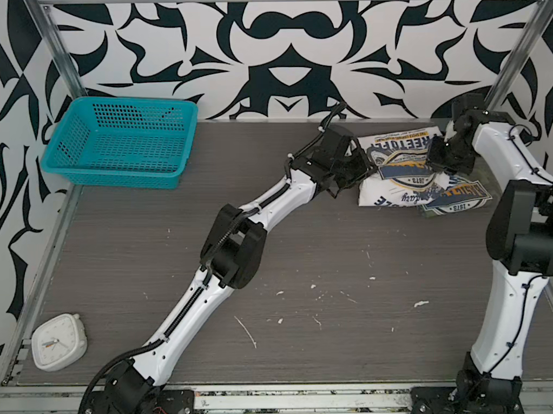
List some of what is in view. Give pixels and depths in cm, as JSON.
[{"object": "teal plastic basket", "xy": [125, 142], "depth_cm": 118.4}]
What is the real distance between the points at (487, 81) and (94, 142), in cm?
113.6
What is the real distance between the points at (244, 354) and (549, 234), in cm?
58.2
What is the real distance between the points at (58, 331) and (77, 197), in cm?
39.0
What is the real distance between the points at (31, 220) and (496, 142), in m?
0.997
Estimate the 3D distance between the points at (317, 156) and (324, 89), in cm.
37.2
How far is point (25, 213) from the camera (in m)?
0.953
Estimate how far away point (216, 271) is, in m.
0.713
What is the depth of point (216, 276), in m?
0.696
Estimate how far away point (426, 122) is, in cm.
126.3
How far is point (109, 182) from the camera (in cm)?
115.8
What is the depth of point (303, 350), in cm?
82.4
